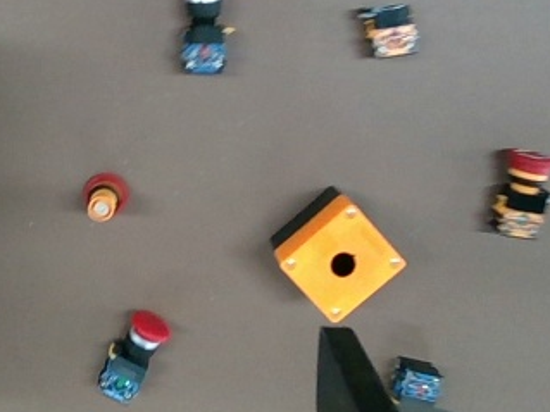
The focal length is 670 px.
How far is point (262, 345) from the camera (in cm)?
62.3
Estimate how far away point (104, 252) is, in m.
0.606
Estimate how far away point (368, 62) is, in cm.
58.3
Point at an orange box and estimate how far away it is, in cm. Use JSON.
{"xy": [331, 250], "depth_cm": 54.5}
